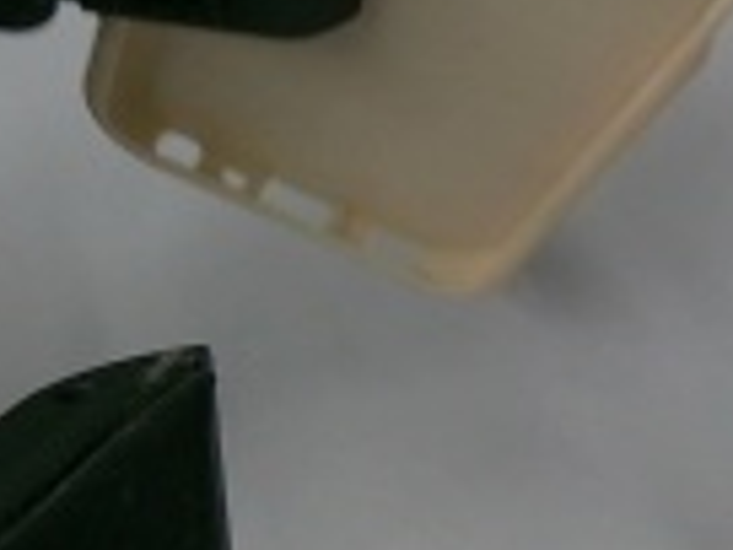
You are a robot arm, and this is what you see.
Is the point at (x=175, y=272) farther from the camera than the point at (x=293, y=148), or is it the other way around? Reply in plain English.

The point at (x=175, y=272) sits farther back.

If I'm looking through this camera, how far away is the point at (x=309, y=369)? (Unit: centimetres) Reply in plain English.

29.6 centimetres or so.

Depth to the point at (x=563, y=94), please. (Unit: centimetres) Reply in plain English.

I'd estimate 18.7 centimetres.

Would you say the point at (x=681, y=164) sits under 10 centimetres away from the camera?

No

